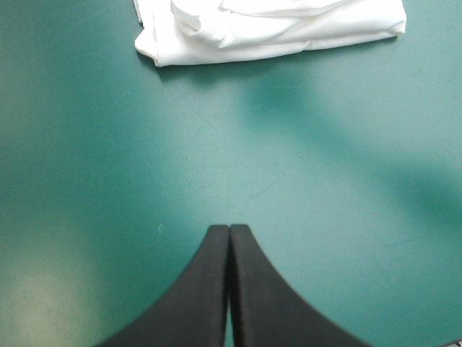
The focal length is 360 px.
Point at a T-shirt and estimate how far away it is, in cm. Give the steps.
Pixel: (273, 30)
Edge pixels: (140, 33), (403, 33)
Span in pixels = 403 - 140 = 263 px
True span ≈ 27.9 cm
Depth = focal length · true span / span in pixels = 360 · 27.9 / 263 = 38.2 cm
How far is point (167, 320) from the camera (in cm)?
6.6
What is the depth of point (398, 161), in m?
0.354
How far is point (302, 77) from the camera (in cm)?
36.9
